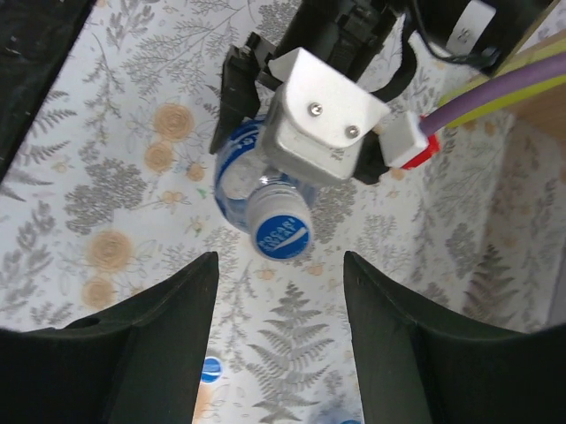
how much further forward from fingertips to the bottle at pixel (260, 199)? About 0.031 m
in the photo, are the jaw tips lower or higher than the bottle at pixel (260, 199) Lower
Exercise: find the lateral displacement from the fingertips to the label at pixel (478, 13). Right 0.095 m
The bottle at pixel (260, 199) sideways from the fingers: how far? Left 0.010 m
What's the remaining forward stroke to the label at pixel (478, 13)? About 0.100 m
